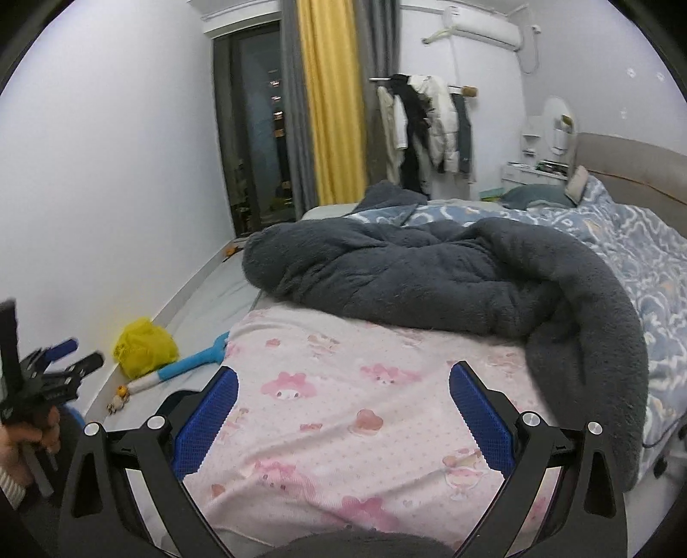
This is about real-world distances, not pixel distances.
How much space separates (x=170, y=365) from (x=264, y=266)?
0.842 m

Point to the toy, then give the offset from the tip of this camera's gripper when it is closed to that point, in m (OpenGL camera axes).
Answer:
[189,365], offset (-0.659, -0.289, -0.835)

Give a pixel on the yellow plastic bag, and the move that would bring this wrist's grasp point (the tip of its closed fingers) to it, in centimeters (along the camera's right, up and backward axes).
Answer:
[144,346], offset (-87.1, -21.1, -77.1)

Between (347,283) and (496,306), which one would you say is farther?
(347,283)

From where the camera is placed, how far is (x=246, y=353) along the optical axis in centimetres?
39.7

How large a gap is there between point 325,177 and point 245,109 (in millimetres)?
1112

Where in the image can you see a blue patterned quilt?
(636, 258)

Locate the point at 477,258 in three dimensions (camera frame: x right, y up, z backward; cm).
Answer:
(24.9, 5.8, -44.2)

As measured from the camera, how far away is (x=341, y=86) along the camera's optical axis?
163.8 centimetres

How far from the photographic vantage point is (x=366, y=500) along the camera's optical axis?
0.183m

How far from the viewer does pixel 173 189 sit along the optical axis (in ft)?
4.644

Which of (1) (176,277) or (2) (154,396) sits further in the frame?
(1) (176,277)

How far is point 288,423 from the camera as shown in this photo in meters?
0.265

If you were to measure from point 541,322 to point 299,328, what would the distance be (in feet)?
1.255

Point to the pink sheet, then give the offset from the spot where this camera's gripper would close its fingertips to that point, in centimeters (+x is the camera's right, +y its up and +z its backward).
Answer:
[344,408], offset (0.0, -9.9, -15.2)

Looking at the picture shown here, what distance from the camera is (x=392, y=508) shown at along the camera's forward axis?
17.6 cm

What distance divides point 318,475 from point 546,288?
0.374 metres

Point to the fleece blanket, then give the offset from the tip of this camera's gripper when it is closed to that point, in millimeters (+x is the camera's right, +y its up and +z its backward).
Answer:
(451, 279), offset (177, 53, -279)

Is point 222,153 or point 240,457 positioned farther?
point 222,153

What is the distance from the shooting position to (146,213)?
1152mm

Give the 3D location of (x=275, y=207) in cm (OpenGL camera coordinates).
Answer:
(-66.7, 81.6, -248.8)

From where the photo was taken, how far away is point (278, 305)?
1.641ft
